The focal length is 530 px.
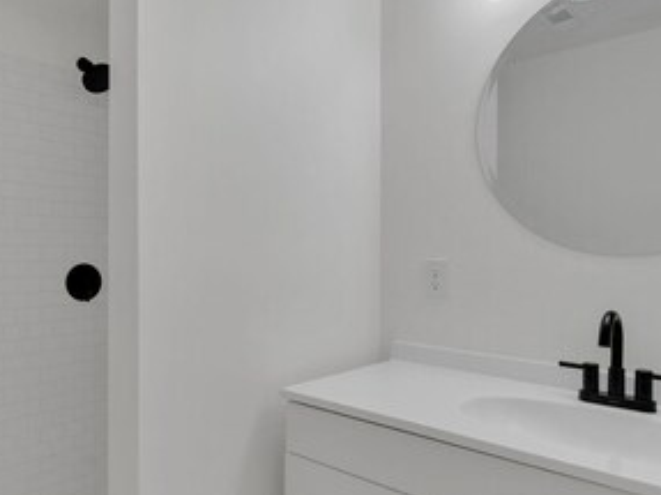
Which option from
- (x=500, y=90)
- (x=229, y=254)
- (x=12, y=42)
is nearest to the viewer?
(x=229, y=254)

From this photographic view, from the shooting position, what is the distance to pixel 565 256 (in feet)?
5.17

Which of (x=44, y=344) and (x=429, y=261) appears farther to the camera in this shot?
(x=44, y=344)

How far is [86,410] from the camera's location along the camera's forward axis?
238cm

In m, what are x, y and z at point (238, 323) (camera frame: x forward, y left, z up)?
(1.35, 0.26, -0.20)

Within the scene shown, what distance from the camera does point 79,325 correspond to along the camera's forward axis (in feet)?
7.80

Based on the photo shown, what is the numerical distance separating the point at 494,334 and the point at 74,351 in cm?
185

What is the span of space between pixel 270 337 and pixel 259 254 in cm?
23

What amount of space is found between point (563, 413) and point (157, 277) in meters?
1.05

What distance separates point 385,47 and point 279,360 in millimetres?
1152

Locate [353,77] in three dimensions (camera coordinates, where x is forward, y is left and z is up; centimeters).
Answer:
(179, -5, 57)

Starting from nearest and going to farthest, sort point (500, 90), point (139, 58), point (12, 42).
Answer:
point (139, 58) < point (500, 90) < point (12, 42)

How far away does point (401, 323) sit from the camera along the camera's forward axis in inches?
73.1

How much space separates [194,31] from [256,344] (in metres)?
0.81

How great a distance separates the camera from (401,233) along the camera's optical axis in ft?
6.11

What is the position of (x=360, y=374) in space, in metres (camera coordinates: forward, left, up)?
(1.62, -0.07, -0.38)

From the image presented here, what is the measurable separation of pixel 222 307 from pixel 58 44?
179cm

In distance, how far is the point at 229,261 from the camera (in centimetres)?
132

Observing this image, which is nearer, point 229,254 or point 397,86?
point 229,254

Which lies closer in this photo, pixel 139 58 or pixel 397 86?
pixel 139 58

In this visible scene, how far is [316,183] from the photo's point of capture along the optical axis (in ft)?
5.31

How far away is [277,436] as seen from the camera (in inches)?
57.5

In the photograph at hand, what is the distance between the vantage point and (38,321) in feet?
7.21
